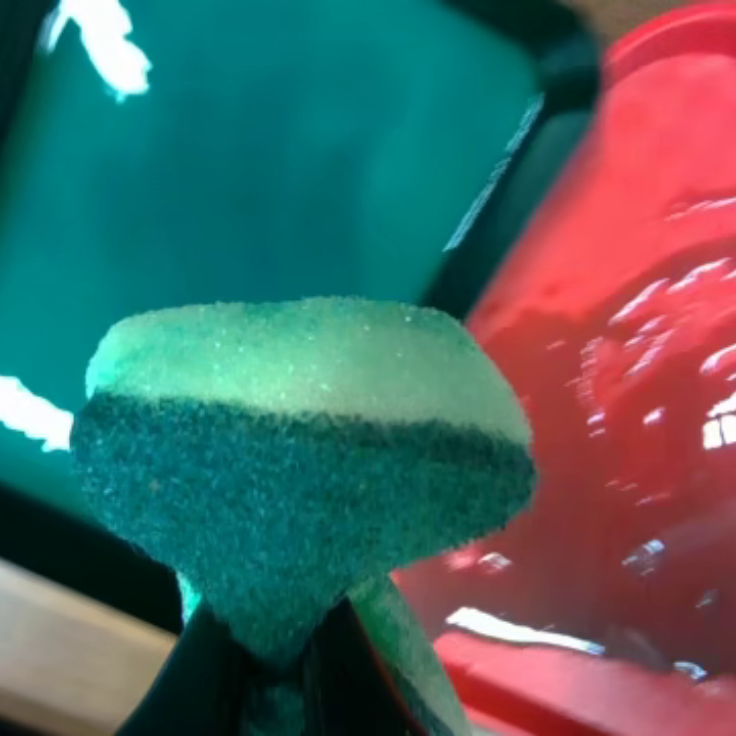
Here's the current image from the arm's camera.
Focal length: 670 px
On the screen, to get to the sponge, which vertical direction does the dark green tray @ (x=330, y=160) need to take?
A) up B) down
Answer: B)
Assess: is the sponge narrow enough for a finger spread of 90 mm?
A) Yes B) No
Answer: A)
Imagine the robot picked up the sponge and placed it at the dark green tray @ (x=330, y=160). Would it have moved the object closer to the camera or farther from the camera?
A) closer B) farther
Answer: B)
